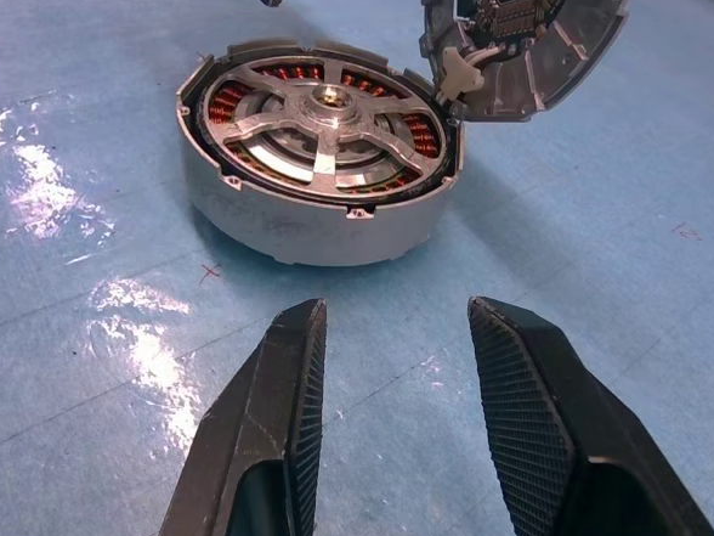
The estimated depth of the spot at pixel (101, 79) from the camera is 206 mm.
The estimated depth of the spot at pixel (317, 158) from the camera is 149 mm.
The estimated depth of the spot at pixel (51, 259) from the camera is 144 mm.
